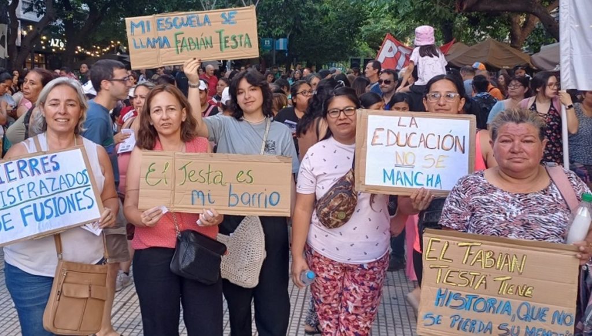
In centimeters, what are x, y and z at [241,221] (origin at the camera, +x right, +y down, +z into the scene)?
(-33, 32, 335)

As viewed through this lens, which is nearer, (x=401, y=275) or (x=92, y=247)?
(x=92, y=247)

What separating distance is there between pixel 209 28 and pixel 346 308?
1.99 metres

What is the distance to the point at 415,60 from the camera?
679 centimetres

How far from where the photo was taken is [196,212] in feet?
9.80

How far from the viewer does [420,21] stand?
17812 mm

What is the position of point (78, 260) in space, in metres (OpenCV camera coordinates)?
(-1.15, 0.49, 2.96)

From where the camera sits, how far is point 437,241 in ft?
8.25

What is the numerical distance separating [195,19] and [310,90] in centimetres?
265

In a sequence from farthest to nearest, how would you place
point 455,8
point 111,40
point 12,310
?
1. point 111,40
2. point 455,8
3. point 12,310

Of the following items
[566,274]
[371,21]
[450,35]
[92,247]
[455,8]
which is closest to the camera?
[566,274]

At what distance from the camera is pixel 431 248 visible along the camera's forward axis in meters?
2.52

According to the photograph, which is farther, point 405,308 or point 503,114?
point 405,308

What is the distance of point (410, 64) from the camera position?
705 cm

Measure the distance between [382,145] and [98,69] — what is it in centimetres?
238

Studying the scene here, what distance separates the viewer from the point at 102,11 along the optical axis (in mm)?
22172

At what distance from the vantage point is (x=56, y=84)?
10.1 ft

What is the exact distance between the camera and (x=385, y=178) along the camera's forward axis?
2.97 metres

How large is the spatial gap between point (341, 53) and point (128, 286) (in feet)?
110

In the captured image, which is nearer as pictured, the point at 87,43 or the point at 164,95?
the point at 164,95

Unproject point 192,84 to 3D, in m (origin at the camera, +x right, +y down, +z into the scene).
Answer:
(-0.65, -0.52, 3.51)

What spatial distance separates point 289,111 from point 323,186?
3.11m

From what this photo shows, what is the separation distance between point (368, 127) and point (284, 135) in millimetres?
728
